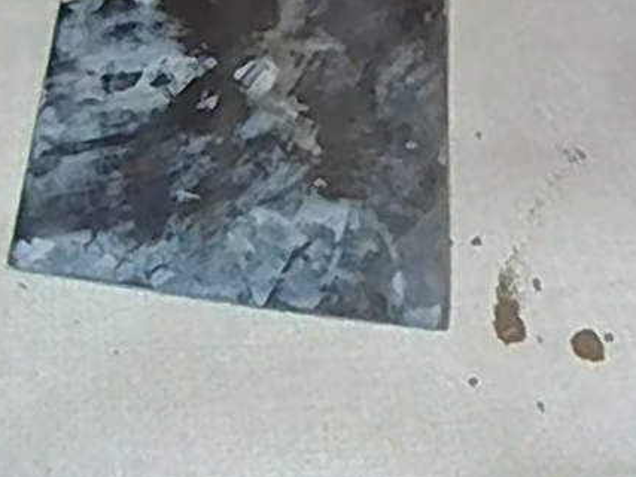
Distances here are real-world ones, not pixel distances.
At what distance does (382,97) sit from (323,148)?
0.067 feet

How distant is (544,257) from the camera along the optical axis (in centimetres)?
23.9

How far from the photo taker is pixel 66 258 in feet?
0.737

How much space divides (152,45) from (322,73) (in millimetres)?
43

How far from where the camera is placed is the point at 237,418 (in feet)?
0.701

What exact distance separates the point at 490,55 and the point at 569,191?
0.131 ft

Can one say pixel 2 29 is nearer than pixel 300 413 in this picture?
No

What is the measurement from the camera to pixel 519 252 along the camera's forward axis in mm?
239

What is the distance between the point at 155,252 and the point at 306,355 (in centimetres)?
4.1

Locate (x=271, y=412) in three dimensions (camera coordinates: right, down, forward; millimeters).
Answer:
(-10, 36, 215)

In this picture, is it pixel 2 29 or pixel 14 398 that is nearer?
pixel 14 398

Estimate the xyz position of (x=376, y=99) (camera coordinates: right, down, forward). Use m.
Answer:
(0.014, -0.034, 0.251)

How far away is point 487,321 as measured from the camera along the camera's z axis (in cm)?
23.2

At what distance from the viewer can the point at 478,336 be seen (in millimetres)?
230

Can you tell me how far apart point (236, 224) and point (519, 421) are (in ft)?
0.241

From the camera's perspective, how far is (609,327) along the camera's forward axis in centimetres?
23.2

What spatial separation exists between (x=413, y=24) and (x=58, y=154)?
0.096 metres

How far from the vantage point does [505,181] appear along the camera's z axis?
246 millimetres

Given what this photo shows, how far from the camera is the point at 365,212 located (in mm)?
239

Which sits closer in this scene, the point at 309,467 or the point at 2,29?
the point at 309,467

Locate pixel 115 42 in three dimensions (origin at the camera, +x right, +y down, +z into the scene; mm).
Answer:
(-51, -49, 250)
